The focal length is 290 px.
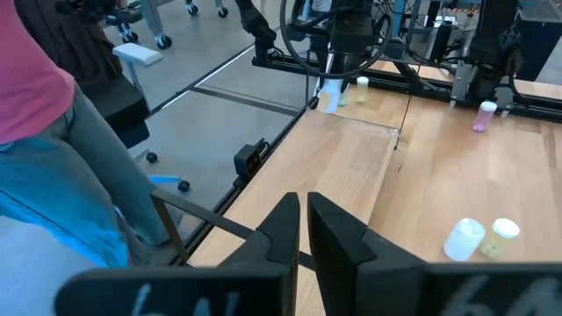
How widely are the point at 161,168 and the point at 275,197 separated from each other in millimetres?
1622

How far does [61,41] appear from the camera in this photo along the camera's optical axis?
1.220 m

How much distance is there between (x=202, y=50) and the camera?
3415 mm

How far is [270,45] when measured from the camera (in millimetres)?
888

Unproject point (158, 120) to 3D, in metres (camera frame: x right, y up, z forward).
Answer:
(-0.995, 0.294, 2.323)

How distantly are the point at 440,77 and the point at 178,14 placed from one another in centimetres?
482.9

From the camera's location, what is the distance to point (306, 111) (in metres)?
0.628

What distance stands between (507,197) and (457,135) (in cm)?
17.4

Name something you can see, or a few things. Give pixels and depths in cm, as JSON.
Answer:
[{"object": "person", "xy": [61, 141], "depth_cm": 76.1}, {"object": "white bottle", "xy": [463, 239], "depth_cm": 36.7}, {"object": "pink bottle", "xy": [483, 115], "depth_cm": 58.5}]

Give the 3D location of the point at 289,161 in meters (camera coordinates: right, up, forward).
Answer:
(0.017, -0.008, 0.509)

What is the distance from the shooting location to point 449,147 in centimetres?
57.8

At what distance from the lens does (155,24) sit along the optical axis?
3.463 meters

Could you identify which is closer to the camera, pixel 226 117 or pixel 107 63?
pixel 107 63

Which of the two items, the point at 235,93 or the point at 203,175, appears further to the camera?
the point at 235,93

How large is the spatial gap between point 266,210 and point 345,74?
0.798 ft

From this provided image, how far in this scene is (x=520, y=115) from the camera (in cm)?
64.5

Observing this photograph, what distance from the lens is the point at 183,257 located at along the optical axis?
369mm
